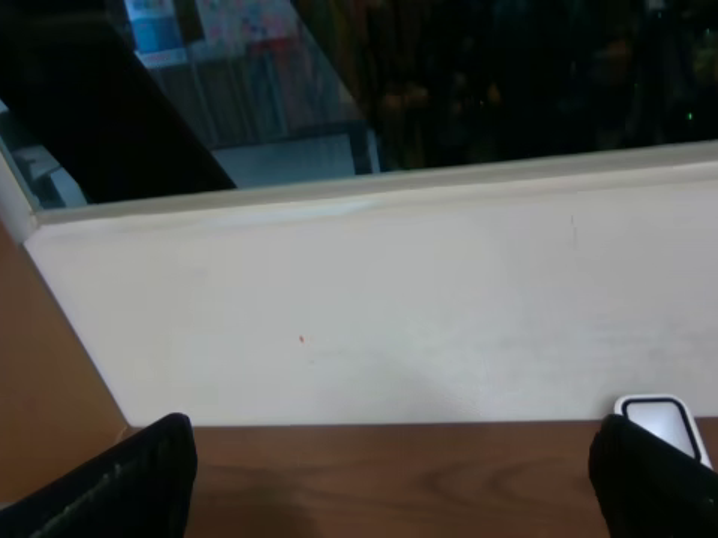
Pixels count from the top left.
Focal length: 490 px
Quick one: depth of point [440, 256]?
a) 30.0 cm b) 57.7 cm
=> b
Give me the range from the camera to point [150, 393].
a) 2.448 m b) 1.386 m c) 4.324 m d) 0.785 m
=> d
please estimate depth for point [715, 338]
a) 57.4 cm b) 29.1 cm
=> a
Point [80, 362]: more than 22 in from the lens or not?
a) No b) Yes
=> b
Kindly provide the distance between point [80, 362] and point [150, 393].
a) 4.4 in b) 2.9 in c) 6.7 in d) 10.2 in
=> a
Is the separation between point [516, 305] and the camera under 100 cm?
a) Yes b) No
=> a
